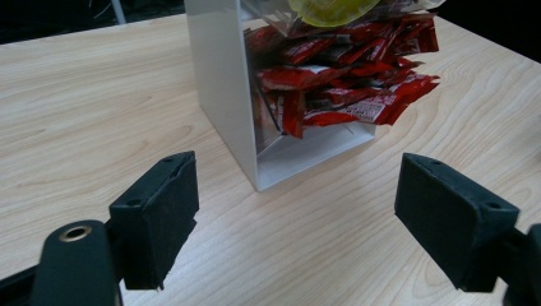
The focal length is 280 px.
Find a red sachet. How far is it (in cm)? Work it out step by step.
Position in the image: (281, 78)
Opposite edges: (259, 79), (340, 76)
Span in pixels = sqrt((340 - 259)^2 + (79 - 76)^2) = 81 px
Real span ≈ 4.6 cm
Distance = focal length * real span / span in pixels = 280 * 4.6 / 81 = 15.9 cm
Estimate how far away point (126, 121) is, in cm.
26.7
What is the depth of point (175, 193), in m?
0.082
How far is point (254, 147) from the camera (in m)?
0.200
